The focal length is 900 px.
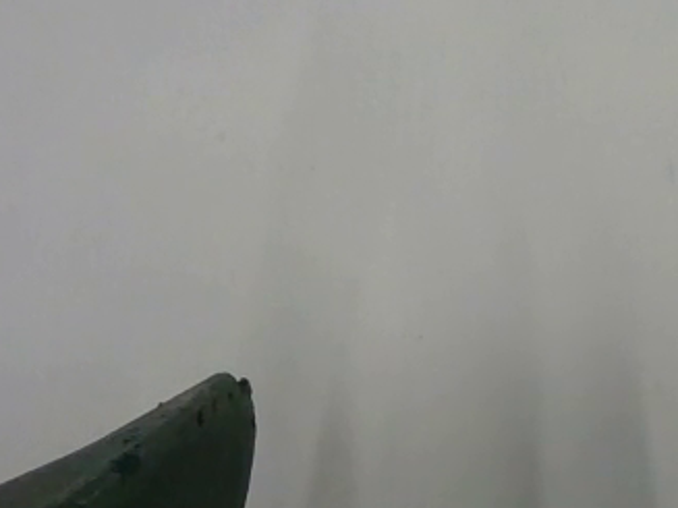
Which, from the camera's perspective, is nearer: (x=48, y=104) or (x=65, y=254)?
(x=65, y=254)

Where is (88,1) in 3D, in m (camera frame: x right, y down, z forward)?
(-0.069, -0.072, 0.278)

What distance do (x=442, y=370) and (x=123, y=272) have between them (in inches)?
3.23

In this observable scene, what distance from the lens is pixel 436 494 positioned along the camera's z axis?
0.631 feet

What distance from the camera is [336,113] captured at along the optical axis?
0.245 metres

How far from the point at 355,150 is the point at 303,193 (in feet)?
0.059

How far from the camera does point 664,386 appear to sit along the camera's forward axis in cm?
19.3

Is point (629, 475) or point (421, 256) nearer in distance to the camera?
point (629, 475)

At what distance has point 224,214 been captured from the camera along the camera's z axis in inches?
9.27

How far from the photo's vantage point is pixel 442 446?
19.7 cm

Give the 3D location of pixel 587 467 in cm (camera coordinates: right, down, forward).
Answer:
(5.4, 4.7, 18.8)

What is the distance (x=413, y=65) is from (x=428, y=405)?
9.7 cm

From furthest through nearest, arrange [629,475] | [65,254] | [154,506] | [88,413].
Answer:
[65,254] → [88,413] → [629,475] → [154,506]

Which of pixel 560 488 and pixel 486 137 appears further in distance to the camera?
pixel 486 137

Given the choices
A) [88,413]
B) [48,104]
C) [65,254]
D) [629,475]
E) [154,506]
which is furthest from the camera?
[48,104]

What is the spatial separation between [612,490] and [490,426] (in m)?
0.030

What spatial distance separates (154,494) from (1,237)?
0.146 metres

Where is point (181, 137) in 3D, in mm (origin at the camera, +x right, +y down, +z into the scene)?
(-39, -30, 249)

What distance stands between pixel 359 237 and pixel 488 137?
4.3 cm

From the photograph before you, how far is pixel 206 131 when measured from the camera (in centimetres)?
24.9

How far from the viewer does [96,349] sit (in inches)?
8.81

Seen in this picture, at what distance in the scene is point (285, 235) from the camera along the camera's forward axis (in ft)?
0.753

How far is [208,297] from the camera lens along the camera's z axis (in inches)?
8.86
